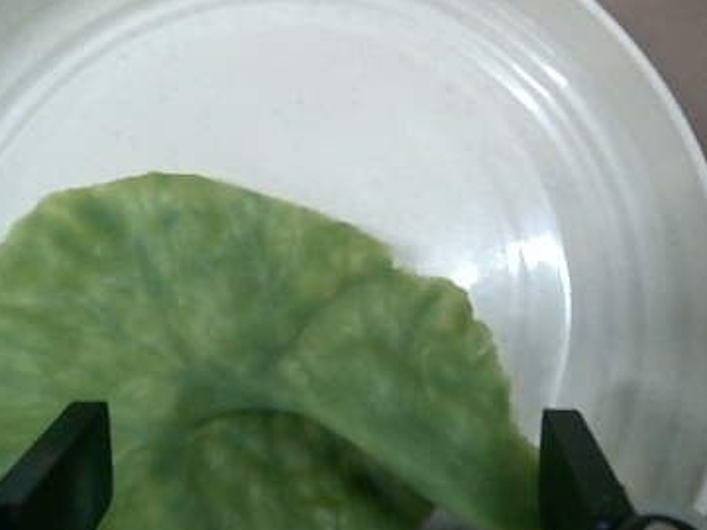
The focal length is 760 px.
A puck slides from the lettuce at (220, 409) horizontally toward the right border of the image. Will it go over the image's central vertical line?
yes
Which half of the photo would a careless crop have to discard to lose the lettuce at (220, 409), right or left?
left
